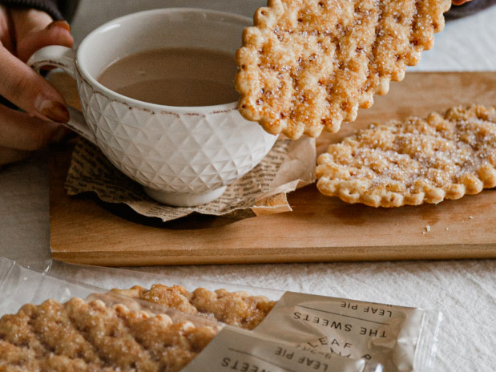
Operator: I want to know how far the cup of coffee at 165,100 is from the camera.
[A] 188.4 cm [B] 94.8 cm [C] 374.2 cm [D] 47.7 cm
Robot: [D] 47.7 cm
Operator: Find the depth of the clear plastic wrapper at 312,318.
[A] 22.1 cm [B] 40.6 cm
Robot: [B] 40.6 cm
Operator: I'd like the distance from the camera to the newspaper print napkin at 235,197.
[A] 31.3 cm [B] 12.8 cm [C] 20.0 cm [D] 49.1 cm
Robot: [D] 49.1 cm
Operator: Is the camera more than 30 cm away from the point at 2,24?
[A] No [B] Yes
Robot: [B] Yes
Operator: For this image, determine the depth of the point at 5,155.
[A] 50.5 cm [B] 72.8 cm
Robot: [A] 50.5 cm
Operator: what is distance of the point at 10,35 to the camera
[A] 56.7 cm [B] 86.3 cm
Robot: [A] 56.7 cm
Operator: Camera distance of the point at 265,24?
[A] 29.9 cm [B] 44.8 cm
Robot: [B] 44.8 cm
